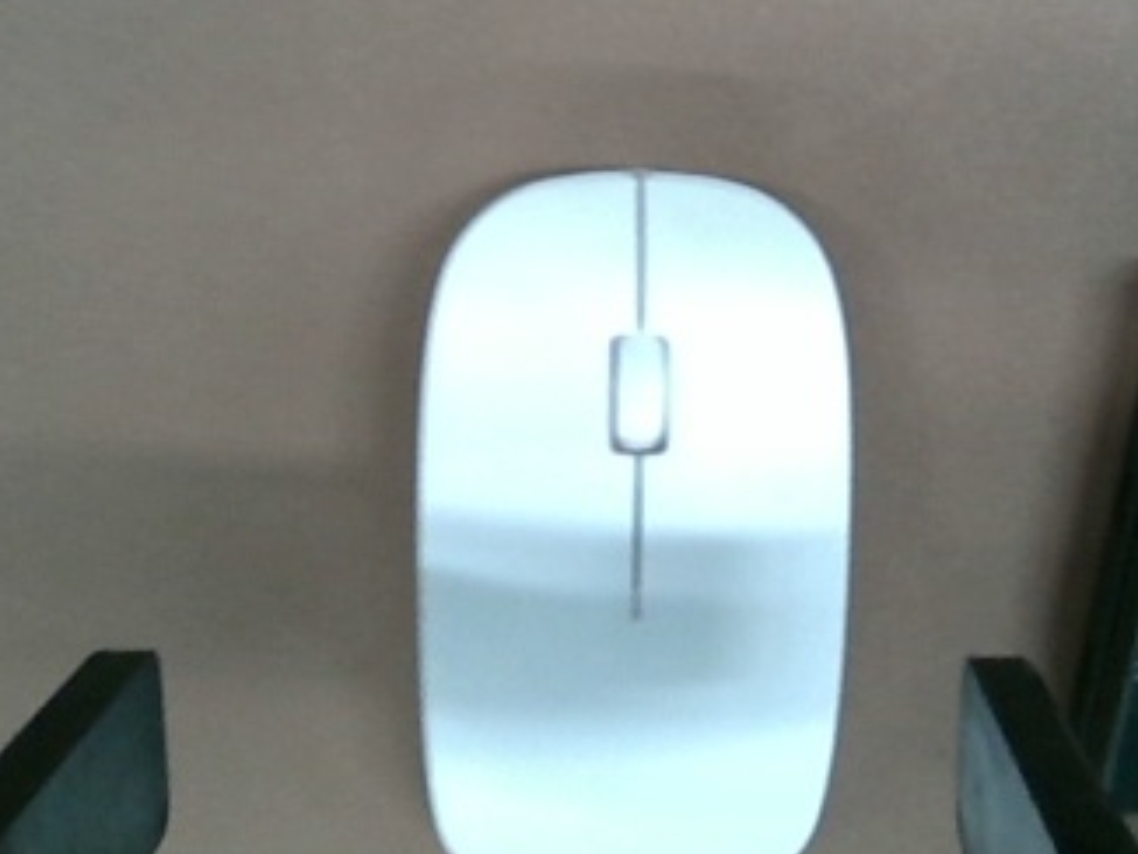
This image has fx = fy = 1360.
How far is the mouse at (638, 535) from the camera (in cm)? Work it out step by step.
Actual span ≈ 5.6 cm
Edges: (418, 535), (849, 535)
Span in pixels = 849 - 418 = 431 px
Depth = focal length * actual span / span in pixels = 1360 * 5.6 / 431 = 17.7 cm
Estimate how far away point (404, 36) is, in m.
0.18
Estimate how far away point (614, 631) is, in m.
0.18
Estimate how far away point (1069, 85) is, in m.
0.19
